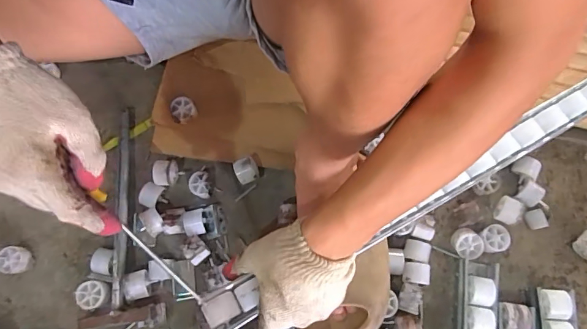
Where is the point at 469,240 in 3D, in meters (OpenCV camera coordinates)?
(0.226, 0.097, 0.547)

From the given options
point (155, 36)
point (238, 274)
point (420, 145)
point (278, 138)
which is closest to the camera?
point (420, 145)

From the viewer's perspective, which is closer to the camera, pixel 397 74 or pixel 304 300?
pixel 397 74

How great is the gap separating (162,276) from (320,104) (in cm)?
35.1

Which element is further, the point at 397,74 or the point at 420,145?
the point at 420,145

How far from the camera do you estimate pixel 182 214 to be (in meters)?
0.575

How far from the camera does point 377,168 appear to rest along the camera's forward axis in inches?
13.82

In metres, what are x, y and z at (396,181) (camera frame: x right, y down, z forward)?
(0.082, 0.013, 0.340)

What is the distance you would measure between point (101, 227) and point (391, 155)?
0.798 feet

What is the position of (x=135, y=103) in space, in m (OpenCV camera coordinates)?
(-0.241, -0.094, 0.649)

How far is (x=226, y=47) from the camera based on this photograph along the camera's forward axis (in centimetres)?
63.5

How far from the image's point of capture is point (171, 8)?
509 mm

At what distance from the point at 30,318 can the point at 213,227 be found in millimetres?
263

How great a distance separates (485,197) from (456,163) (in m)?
0.307

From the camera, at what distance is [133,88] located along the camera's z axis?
0.658 meters

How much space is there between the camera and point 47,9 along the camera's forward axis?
518 millimetres

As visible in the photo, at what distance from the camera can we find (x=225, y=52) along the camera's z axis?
0.633m

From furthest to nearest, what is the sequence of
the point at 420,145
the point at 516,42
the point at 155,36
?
the point at 155,36 > the point at 420,145 > the point at 516,42

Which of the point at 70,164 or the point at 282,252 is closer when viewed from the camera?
the point at 70,164

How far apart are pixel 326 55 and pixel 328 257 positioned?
7.14 inches

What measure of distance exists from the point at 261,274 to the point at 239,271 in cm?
3.9

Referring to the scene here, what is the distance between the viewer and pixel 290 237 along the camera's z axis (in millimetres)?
389

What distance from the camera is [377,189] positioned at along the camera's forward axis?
348 millimetres
